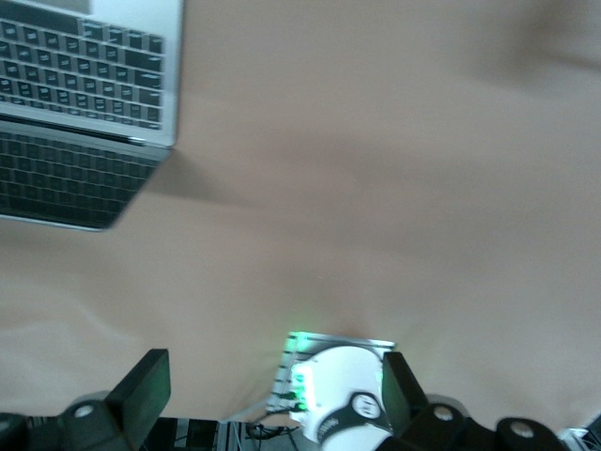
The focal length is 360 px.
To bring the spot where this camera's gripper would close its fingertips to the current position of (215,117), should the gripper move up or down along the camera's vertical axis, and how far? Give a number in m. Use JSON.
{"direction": "up", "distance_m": 0.190}

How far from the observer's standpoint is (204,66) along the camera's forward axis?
1.321ft

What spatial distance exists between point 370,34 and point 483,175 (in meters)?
0.247

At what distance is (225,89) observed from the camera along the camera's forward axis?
1.369ft

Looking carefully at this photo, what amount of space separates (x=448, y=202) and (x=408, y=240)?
0.256ft

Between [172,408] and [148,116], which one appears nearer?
[148,116]

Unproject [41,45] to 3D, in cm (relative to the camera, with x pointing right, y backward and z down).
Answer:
(-27.0, -37.2, -18.7)

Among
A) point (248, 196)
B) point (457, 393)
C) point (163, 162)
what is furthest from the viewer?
point (457, 393)

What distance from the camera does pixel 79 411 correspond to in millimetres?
103

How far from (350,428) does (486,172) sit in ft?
1.356

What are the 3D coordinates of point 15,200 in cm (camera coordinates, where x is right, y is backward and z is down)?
(-24.6, -30.9, -2.3)

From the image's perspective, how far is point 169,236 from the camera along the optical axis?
19.94 inches

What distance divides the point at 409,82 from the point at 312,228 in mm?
227

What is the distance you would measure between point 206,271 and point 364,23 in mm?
387

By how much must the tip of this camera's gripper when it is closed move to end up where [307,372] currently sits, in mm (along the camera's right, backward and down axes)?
(19, -468, 194)

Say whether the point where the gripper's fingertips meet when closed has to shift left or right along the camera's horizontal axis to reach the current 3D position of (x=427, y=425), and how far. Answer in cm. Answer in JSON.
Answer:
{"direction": "right", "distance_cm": 4.5}

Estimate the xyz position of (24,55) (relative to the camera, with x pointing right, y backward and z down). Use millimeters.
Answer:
(-289, -375, -178)

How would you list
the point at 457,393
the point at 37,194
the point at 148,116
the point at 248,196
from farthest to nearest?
the point at 457,393 → the point at 248,196 → the point at 148,116 → the point at 37,194

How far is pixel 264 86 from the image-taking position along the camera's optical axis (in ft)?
1.376

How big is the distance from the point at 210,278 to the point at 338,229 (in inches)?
8.09

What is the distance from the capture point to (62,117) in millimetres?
411

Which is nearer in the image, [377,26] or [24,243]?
[377,26]

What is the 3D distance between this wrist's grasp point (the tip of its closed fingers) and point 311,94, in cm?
34.2

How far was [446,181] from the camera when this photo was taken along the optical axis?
0.501 meters

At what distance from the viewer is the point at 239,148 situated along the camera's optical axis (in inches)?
17.86

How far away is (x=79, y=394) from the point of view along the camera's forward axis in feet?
2.135

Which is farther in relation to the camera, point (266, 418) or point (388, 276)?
point (266, 418)
